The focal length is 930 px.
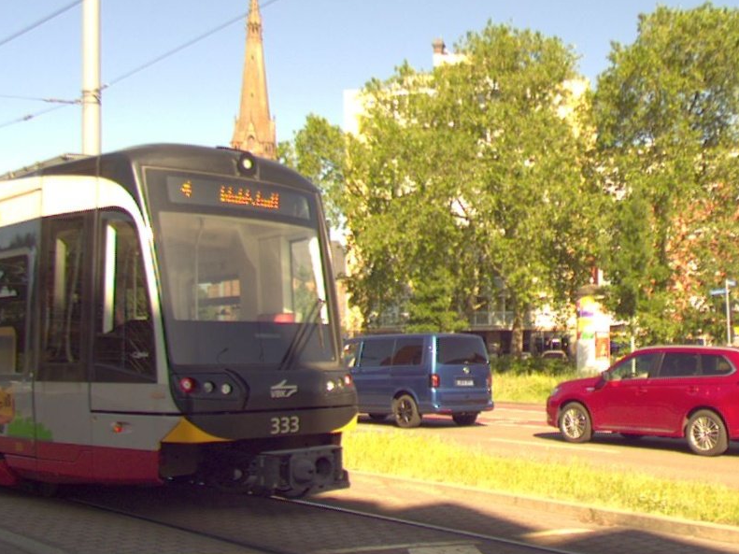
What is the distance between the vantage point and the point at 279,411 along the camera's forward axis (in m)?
7.96

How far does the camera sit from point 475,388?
19.2 meters

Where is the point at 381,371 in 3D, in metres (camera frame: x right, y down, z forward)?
(0.13, 0.87, 8.90)

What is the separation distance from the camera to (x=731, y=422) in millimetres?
13019

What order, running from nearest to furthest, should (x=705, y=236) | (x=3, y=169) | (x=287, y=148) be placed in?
1. (x=287, y=148)
2. (x=3, y=169)
3. (x=705, y=236)

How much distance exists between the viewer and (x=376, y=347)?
9176 millimetres

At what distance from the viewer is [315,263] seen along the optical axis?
10183 millimetres

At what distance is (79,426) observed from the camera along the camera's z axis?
8760 mm

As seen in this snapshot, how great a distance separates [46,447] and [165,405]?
5.90ft

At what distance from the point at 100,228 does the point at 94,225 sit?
0.21 ft

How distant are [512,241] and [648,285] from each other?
53.0 ft

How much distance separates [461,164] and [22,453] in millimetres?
42764

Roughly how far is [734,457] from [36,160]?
31.7 ft

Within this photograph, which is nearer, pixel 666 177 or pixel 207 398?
pixel 207 398

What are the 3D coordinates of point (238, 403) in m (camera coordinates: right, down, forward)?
(-1.04, 1.00, 7.74)

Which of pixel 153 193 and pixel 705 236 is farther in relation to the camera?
pixel 705 236

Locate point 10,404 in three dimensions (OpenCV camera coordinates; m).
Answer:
(-3.46, 1.24, 9.71)

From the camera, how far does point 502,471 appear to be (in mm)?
9871

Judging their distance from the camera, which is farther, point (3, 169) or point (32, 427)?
point (3, 169)

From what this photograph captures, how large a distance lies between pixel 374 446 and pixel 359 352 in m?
1.03

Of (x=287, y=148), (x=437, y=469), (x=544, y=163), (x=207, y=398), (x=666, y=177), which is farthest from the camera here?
(x=544, y=163)

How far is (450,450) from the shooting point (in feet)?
35.3

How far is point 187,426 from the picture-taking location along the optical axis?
780cm
